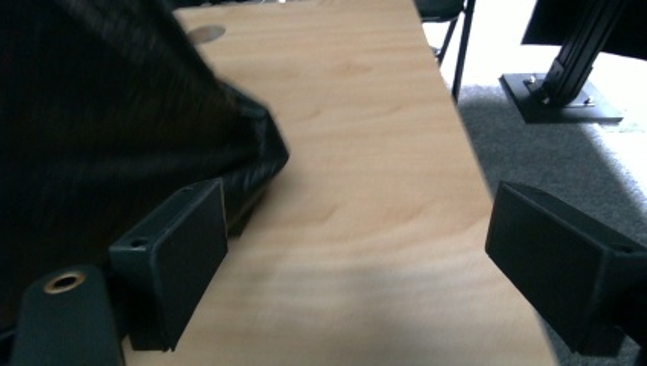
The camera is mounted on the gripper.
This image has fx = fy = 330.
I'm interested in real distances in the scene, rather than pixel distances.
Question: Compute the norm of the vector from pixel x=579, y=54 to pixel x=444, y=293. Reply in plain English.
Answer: ~117.8 centimeters

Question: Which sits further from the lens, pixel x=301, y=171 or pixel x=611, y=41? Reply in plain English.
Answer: Pixel x=611, y=41, it's more distant.

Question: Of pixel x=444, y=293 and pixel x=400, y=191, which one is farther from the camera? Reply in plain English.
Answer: It's pixel x=400, y=191.

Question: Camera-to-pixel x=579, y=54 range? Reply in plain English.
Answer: 98.9 centimeters.

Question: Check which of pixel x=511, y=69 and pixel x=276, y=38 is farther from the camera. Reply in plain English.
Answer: It's pixel x=511, y=69.

